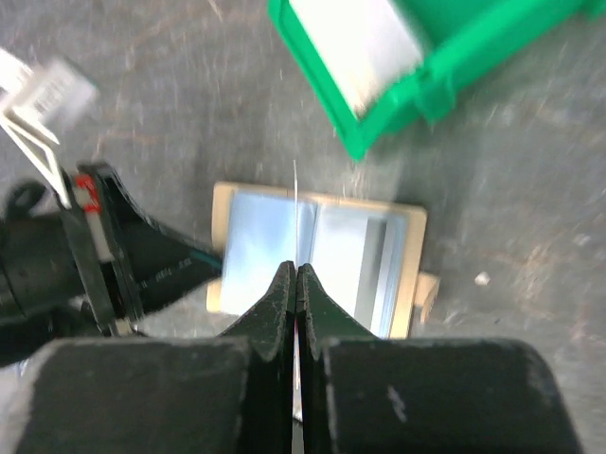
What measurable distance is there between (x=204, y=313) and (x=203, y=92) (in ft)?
0.62

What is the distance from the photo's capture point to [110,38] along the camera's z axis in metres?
0.35

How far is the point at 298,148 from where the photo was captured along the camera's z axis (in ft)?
0.90

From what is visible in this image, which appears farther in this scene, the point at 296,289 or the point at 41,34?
the point at 41,34

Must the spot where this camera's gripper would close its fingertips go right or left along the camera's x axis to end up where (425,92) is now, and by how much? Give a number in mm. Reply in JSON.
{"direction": "right", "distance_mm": 58}

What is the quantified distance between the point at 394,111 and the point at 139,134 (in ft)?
0.86

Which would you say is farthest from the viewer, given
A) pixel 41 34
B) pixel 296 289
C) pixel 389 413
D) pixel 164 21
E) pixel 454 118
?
pixel 41 34

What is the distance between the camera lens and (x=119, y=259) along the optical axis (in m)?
0.22

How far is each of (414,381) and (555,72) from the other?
23.9cm

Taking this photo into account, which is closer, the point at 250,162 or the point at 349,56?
the point at 349,56

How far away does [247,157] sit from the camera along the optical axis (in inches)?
11.54

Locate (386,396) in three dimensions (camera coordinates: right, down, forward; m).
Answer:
(0.007, 0.014, 0.031)

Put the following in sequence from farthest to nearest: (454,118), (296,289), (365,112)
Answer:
(454,118) > (365,112) > (296,289)

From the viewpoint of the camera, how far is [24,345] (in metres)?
0.37

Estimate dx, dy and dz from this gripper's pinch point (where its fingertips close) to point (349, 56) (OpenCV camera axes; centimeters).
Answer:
(2.8, -10.9, 4.7)

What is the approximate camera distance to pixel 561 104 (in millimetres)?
204

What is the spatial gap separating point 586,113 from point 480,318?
130 millimetres

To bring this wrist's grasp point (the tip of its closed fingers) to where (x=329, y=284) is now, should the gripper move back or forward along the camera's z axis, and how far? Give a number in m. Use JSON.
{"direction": "forward", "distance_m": 0.117}

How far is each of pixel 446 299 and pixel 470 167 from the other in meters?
0.08

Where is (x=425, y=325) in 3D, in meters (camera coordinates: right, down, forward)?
(0.082, 0.064, 0.243)

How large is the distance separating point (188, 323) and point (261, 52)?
0.772 feet

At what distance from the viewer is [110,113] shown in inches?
14.07

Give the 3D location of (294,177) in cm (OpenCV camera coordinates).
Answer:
(-0.5, -3.8, 27.6)

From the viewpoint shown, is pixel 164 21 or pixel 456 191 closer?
pixel 456 191

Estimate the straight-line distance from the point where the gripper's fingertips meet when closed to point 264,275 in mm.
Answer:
131

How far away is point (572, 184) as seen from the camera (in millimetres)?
204

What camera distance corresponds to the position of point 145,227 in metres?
0.24
